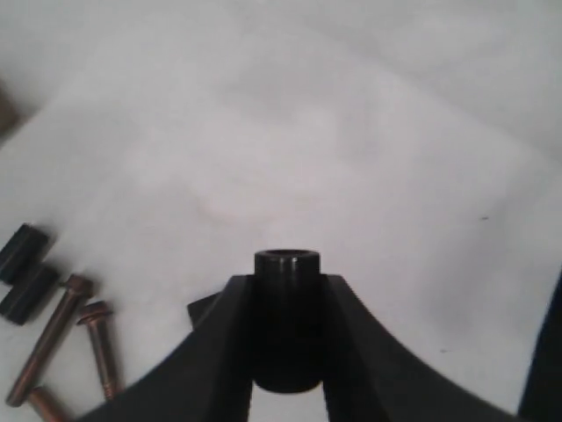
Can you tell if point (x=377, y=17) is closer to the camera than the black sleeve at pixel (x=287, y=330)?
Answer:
no
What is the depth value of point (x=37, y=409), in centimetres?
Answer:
approximately 25.1 centimetres
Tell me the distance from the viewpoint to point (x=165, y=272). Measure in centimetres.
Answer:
approximately 29.6 centimetres
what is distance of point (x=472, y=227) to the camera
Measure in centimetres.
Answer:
approximately 35.2 centimetres
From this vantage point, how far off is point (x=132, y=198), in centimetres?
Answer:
approximately 31.0 centimetres
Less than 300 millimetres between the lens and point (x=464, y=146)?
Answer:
no
